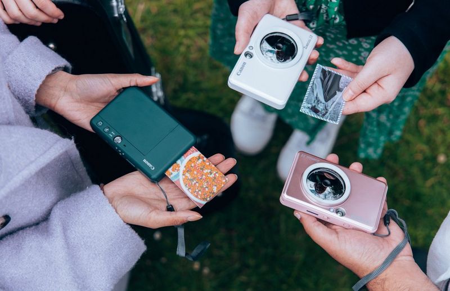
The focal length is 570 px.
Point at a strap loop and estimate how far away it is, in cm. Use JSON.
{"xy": [181, 237], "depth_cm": 75.0}
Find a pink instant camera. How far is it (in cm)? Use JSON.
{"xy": [333, 193], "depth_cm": 75.9}
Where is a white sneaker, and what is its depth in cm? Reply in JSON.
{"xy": [311, 148], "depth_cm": 107.7}
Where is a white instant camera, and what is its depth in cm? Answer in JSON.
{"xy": [272, 61], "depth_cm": 77.5}
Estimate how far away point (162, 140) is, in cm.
76.7
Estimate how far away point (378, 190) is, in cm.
76.8
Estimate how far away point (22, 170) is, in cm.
64.7
